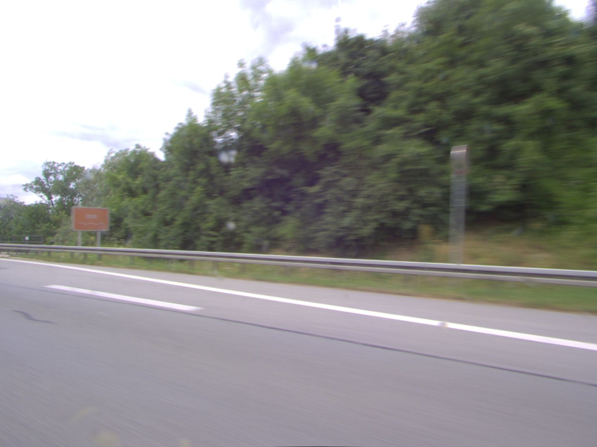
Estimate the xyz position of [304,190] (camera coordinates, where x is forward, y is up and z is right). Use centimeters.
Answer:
(1474, 127, 26)

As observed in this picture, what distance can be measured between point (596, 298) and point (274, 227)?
39.3 feet

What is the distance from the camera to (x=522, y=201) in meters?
12.0

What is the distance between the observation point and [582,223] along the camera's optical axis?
11.0 metres

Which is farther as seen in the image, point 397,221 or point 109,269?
point 109,269

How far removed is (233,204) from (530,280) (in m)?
14.3

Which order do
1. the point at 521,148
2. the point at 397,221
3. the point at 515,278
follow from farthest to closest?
the point at 397,221 → the point at 521,148 → the point at 515,278

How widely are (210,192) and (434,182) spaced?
1108 centimetres

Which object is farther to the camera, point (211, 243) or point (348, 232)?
point (211, 243)

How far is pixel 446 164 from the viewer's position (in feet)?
46.7

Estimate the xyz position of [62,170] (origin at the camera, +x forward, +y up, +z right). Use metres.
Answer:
(67.54, 9.09, -41.97)

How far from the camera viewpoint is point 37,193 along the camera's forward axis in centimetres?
7123

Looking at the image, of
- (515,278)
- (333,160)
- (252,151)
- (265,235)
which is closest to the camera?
(515,278)

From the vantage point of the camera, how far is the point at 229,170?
2044 centimetres

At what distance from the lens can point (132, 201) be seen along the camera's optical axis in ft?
79.1

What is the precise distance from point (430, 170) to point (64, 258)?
18242mm

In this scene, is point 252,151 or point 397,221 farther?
point 252,151

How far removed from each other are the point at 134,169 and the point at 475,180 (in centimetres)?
2385

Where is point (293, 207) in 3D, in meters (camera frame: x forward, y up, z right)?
(16.57, 0.71, -0.20)

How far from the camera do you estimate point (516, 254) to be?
36.7 ft

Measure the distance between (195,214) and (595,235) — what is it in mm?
16406

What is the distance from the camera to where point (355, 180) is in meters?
14.5

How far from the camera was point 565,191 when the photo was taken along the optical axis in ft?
38.0
